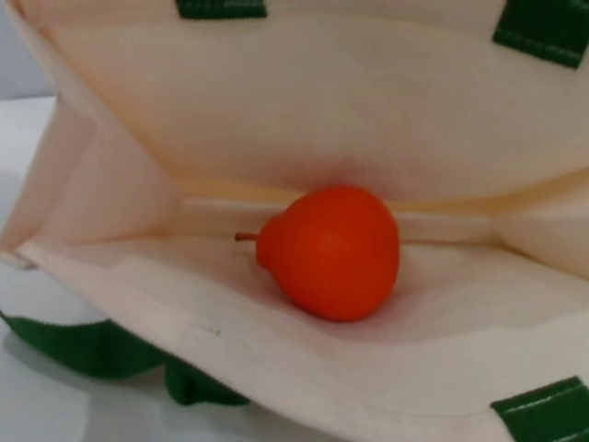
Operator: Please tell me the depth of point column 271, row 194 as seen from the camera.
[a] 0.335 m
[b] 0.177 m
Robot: [a]
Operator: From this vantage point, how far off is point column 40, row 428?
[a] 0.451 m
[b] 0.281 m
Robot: [b]
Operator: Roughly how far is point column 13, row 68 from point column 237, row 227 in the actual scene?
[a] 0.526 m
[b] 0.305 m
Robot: [a]
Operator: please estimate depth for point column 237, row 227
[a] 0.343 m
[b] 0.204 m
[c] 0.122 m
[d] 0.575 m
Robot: [a]
